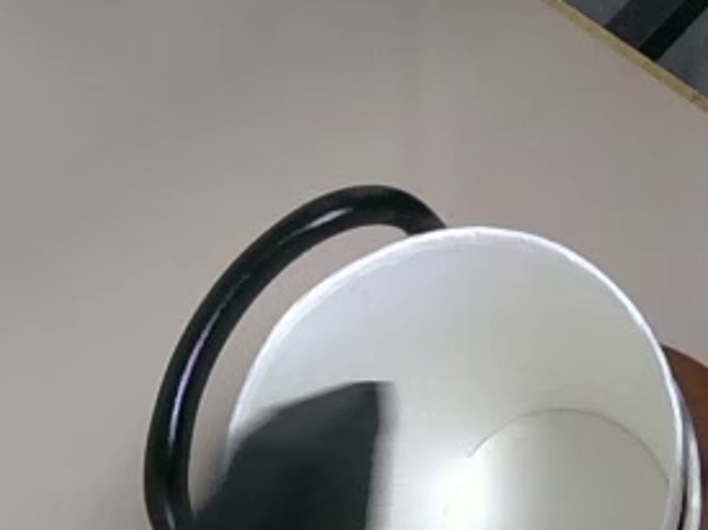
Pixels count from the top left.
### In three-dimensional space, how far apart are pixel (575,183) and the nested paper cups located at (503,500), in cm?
10.5 cm.

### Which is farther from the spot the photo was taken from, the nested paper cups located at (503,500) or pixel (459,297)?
The nested paper cups located at (503,500).

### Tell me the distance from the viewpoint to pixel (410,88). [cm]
31.0 cm.

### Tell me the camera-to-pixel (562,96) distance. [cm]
29.1 cm.

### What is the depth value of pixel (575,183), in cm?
28.1 cm.

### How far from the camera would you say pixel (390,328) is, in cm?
18.1 cm.

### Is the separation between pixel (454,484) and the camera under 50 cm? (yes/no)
Yes.

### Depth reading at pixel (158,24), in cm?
35.1 cm.

